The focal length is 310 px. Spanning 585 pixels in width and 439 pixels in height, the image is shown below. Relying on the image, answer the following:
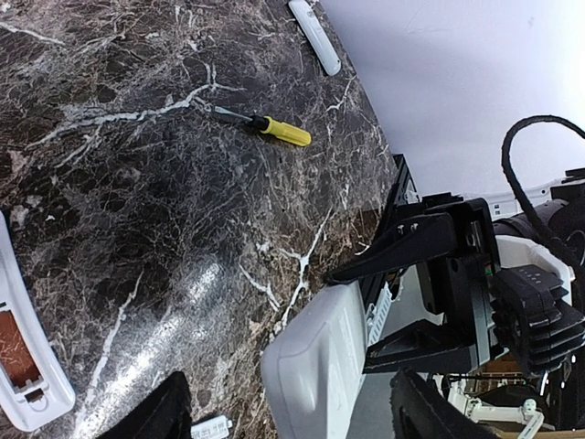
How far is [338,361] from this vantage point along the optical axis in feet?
0.379

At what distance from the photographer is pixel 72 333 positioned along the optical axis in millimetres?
164

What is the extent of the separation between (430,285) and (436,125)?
568 mm

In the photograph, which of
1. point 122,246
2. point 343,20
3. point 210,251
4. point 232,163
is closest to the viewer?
point 122,246

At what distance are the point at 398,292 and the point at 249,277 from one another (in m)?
0.404

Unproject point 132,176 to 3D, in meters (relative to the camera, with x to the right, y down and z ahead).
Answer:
(-0.114, -0.034, 0.215)

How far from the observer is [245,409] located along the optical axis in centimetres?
26.4

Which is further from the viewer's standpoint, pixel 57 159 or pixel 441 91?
pixel 441 91

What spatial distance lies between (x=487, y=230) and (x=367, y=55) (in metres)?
0.580

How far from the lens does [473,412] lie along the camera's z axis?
2.537 ft

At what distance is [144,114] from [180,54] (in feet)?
0.262

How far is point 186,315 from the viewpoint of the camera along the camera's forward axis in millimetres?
236

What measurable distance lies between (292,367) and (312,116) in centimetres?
38.6

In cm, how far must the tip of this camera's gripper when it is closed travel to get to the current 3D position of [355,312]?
8.2

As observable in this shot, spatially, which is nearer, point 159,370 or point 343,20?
point 159,370

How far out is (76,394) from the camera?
15.5 centimetres

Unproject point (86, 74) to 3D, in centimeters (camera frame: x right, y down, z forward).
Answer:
(-14.9, -11.0, 18.6)

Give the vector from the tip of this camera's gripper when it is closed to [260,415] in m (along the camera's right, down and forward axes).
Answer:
(-0.027, 0.143, 0.183)

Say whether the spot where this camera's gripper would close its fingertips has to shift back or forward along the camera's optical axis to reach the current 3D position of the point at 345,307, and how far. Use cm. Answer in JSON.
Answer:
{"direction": "forward", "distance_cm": 5.4}

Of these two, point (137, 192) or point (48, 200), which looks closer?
point (48, 200)

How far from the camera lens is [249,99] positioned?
1.069 ft

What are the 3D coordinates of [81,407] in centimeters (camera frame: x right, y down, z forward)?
(-13.7, 12.6, 15.5)

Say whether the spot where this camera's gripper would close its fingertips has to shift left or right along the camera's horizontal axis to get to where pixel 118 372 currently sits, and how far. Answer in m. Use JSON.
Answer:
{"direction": "left", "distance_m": 0.120}

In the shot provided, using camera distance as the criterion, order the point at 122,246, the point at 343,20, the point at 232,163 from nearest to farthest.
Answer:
the point at 122,246 → the point at 232,163 → the point at 343,20

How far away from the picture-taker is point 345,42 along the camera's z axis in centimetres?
59.9

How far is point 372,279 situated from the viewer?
0.501 meters

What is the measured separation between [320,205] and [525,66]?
539mm
